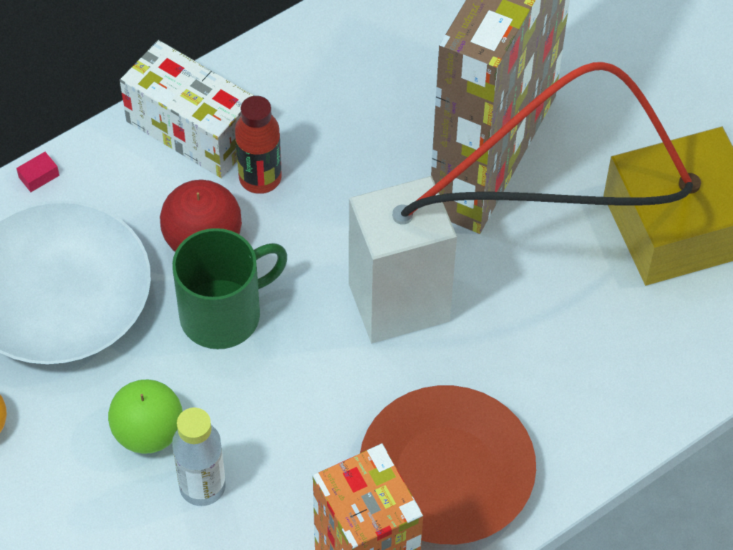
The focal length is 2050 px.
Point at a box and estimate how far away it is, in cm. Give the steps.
Position in the image: (184, 107)
Opposite edges: (128, 71), (235, 135)
Apparent size = sqrt((235 - 128)**2 + (135 - 71)**2) = 125 px
Physical size ~ 13.0 cm
Distance from the camera = focal length * physical size / apparent size = 2050 * 13.0 / 125 = 213.2 cm
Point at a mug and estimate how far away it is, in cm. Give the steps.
Position in the image: (220, 275)
Opposite edges: (205, 346), (237, 233)
Apparent size = sqrt((237 - 205)**2 + (346 - 233)**2) = 117 px
Physical size ~ 11.8 cm
Distance from the camera = focal length * physical size / apparent size = 2050 * 11.8 / 117 = 206.8 cm
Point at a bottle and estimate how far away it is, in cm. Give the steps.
Position in the image: (258, 146)
Opposite edges: (236, 145), (280, 143)
Apparent size = sqrt((280 - 236)**2 + (145 - 143)**2) = 44 px
Physical size ~ 4.3 cm
Distance from the camera = focal length * physical size / apparent size = 2050 * 4.3 / 44 = 200.3 cm
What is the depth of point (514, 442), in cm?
193.7
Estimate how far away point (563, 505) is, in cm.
192.0
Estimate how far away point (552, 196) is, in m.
1.82
